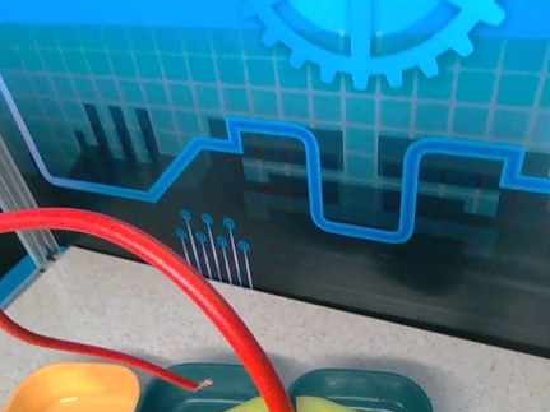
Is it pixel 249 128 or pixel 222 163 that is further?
pixel 222 163

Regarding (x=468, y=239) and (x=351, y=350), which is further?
(x=351, y=350)

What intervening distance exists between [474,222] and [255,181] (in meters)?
0.27

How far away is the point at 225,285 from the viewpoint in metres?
0.80

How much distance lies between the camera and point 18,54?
695 mm

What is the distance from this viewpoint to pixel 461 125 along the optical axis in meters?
0.51

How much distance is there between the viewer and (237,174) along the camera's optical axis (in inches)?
26.14

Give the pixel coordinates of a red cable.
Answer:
[132,234]

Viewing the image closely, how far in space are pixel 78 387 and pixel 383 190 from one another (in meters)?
0.47

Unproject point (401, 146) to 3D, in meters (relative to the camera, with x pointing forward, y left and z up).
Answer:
(0.546, -0.138, 0.065)

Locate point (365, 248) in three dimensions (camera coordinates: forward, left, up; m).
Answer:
(0.650, -0.119, -0.056)

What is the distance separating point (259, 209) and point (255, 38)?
0.763ft

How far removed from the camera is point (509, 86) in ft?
1.53

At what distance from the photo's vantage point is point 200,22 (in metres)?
0.56

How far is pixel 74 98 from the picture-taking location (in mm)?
701

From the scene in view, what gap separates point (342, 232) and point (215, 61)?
0.26m

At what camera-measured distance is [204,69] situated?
0.59 meters

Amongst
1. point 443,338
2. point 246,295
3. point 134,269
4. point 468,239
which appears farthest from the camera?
point 134,269
